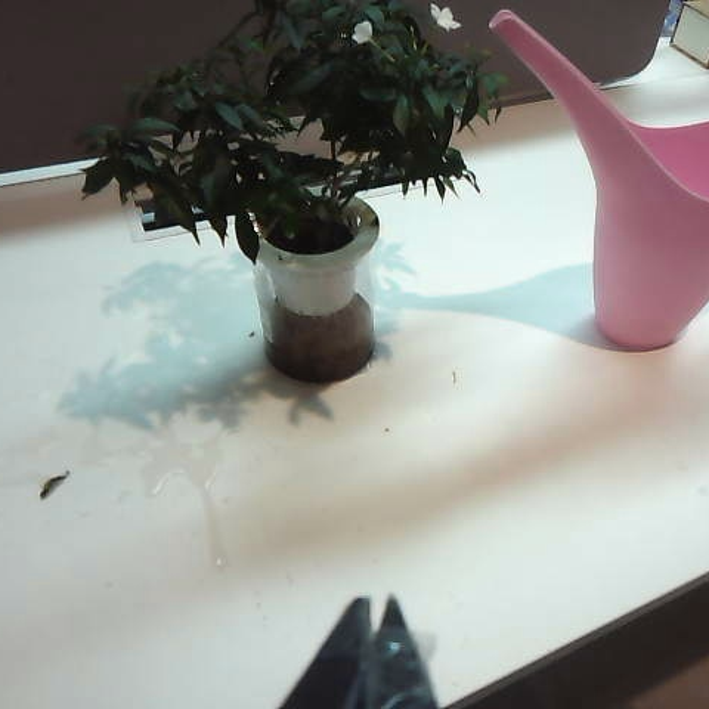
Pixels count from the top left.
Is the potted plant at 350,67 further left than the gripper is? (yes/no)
yes
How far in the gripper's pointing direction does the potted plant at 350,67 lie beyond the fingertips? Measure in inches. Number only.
15.4
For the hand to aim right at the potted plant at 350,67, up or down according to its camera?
up
